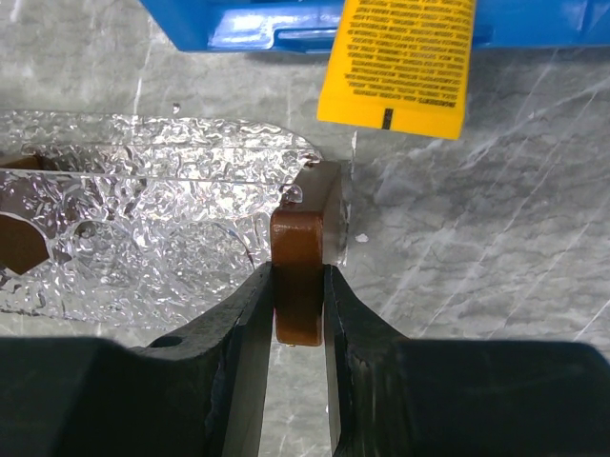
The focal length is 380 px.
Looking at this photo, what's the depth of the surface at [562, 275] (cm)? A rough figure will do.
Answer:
21 cm
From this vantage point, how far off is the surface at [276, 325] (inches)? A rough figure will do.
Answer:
3 in
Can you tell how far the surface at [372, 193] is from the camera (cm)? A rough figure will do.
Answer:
21 cm
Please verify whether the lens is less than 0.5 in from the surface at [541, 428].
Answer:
No
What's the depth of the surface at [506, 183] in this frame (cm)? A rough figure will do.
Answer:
19 cm
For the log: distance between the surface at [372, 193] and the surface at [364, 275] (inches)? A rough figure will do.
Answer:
2 in
